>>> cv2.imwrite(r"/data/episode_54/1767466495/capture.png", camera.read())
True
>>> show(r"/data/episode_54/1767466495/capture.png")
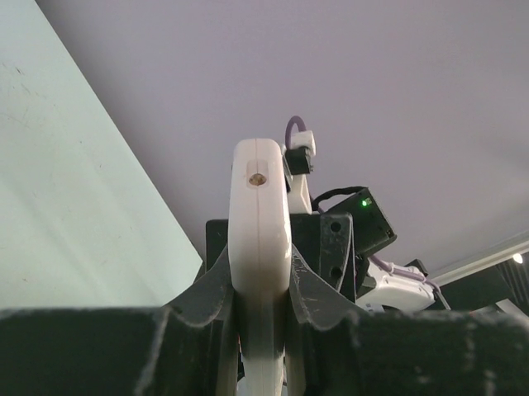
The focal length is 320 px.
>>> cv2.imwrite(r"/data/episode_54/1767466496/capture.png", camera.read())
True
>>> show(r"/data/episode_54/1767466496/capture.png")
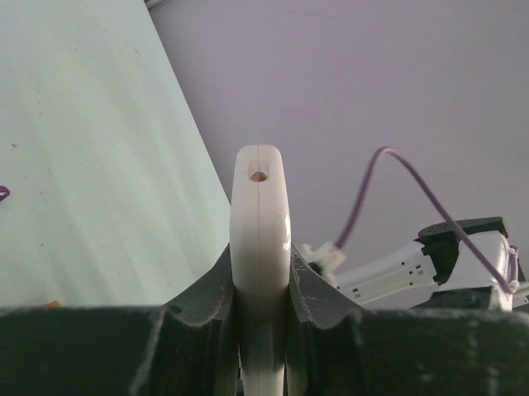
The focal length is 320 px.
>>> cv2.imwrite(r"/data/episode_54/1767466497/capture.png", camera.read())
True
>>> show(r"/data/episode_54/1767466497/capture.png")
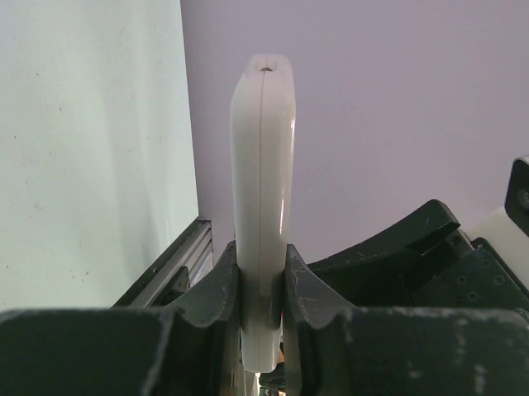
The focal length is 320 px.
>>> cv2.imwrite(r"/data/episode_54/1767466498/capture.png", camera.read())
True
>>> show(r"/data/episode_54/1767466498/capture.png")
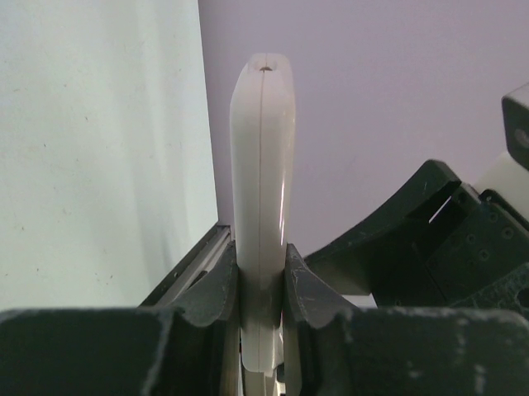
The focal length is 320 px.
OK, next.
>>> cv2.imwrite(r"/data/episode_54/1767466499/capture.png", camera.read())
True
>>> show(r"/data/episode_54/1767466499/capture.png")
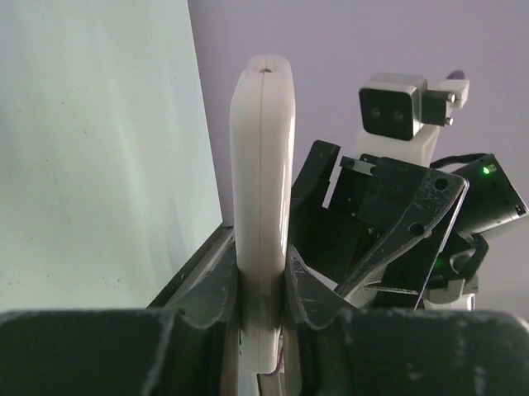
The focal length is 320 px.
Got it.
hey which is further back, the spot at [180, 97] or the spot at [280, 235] the spot at [180, 97]
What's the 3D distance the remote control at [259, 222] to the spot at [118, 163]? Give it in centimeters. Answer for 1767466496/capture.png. 38 centimeters
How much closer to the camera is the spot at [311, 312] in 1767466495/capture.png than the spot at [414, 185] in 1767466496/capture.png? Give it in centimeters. 70 centimeters
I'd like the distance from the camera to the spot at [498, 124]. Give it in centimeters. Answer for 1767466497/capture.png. 64 centimeters
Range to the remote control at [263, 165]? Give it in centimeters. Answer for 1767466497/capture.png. 9 centimeters
